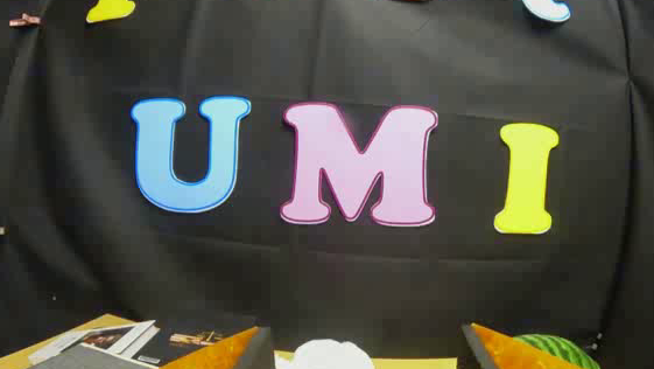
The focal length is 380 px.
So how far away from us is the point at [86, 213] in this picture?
89.9 centimetres.

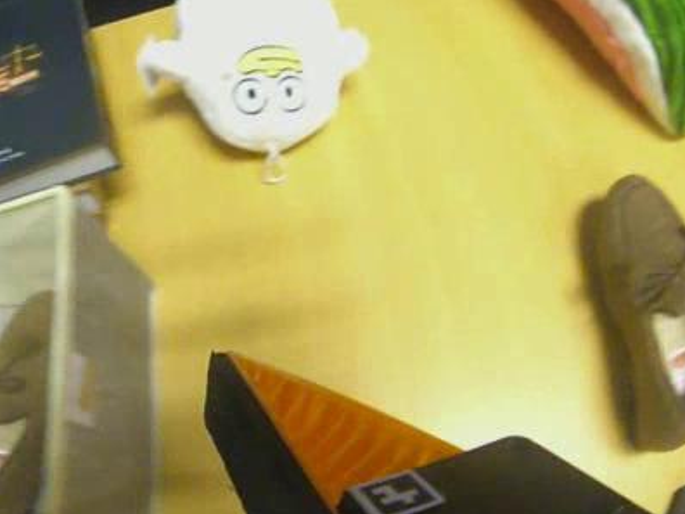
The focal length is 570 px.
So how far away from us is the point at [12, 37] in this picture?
43.8 centimetres.

